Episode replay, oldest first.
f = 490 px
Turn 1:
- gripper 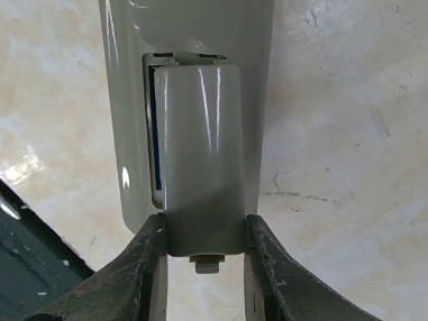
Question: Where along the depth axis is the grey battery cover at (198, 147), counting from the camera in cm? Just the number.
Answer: 13.4

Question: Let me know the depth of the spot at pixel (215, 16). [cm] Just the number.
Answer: 12.8

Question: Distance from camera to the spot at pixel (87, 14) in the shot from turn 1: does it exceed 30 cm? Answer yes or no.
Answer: no

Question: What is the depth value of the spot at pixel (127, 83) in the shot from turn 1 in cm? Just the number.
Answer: 14.3

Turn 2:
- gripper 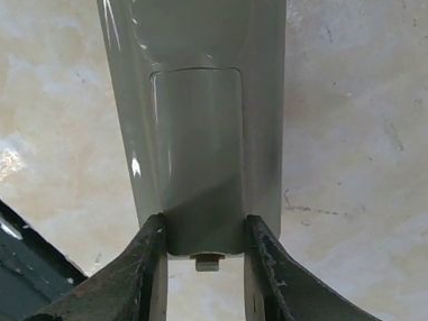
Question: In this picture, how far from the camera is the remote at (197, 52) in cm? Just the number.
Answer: 12.3

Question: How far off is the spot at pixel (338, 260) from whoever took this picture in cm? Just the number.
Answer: 20.4

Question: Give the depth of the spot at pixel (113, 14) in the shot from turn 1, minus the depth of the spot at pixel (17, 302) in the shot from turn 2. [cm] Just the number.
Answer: -8.2

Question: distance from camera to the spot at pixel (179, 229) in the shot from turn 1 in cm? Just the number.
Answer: 13.8

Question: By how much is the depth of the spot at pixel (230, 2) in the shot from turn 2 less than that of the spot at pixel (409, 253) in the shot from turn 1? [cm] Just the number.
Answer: 9.0

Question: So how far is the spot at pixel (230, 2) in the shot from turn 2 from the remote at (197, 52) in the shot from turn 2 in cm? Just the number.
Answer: 1.5

